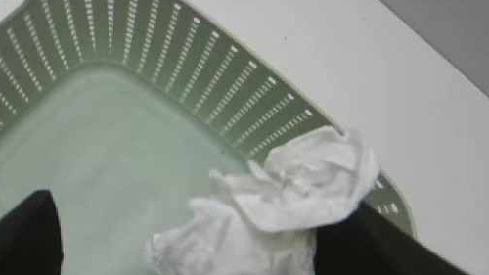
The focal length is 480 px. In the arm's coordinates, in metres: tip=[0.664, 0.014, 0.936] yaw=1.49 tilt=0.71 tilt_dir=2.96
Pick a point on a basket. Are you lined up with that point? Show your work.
Basket: pixel (106, 96)
Where the gripper would land if lowered vertically: (162, 250)
Error right in the image ≈ -0.034 m
Error up in the image ≈ 0.092 m
Image right, in the arm's axes = (cos(yaw), sin(yaw)) = (cos(1.49), sin(1.49)) = (0.081, 0.997)
Image up, in the arm's axes = (-sin(yaw), cos(yaw)) = (-0.997, 0.081)
Move = error right * image right + error up * image up = -0.034 * (0.081, 0.997) + 0.092 * (-0.997, 0.081) = (-0.094, -0.026) m
New position = tip + move = (0.664, 0.014) + (-0.094, -0.026) = (0.570, -0.012) m
Length of the move = sqrt((-0.094)^2 + (-0.026)^2) = 0.098 m
Lined up (within 0.02 m)? 0.098 >= 0.02, so no
